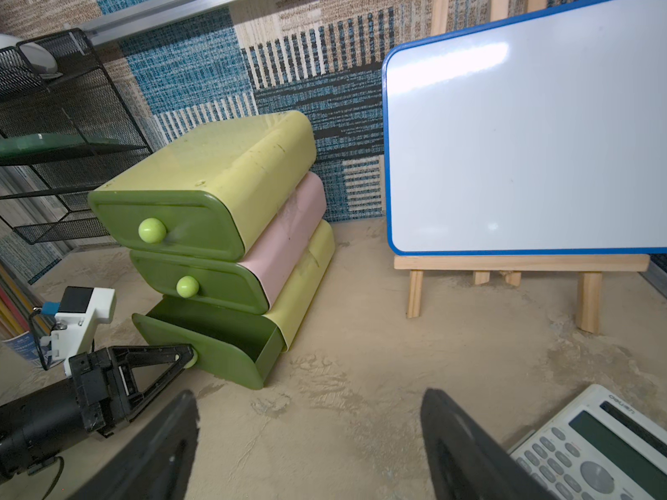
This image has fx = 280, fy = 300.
Horizontally, the whiteboard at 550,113 is offset from the gripper to the right.
Measured against the claw, the white calculator lies right.
In gripper coordinates, the offset from the fingertips to the drawer at 196,200 is 100 mm left, 13 mm up and 171 mm forward.
